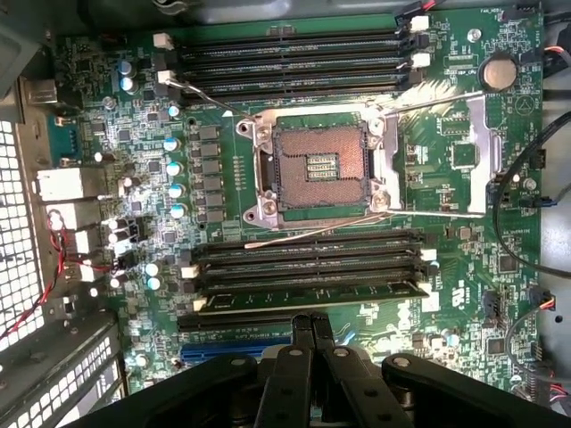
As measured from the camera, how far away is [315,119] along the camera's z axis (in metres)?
0.22

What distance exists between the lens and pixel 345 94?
217mm

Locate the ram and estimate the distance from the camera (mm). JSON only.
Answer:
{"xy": [311, 293], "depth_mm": 219}

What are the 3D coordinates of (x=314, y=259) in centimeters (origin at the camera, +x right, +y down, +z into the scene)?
(1.9, 2.7, 22.7)

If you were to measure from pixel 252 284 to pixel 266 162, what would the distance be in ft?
0.26

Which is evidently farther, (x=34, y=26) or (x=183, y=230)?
(x=183, y=230)

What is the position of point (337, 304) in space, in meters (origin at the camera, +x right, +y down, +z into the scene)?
(0.030, 0.050, 0.203)

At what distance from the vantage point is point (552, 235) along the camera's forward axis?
22.8 cm

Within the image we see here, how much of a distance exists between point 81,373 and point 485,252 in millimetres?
255

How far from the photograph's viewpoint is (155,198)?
0.23 meters

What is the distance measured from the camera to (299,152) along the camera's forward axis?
0.22m

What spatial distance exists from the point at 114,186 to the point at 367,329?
19.1 cm

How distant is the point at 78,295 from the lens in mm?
220

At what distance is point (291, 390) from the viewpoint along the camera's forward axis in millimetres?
83

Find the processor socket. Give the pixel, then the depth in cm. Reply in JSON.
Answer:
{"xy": [321, 169], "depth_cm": 22.2}

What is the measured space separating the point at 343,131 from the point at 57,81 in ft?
0.55

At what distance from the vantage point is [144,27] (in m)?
0.21

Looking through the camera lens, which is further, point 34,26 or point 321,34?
point 321,34
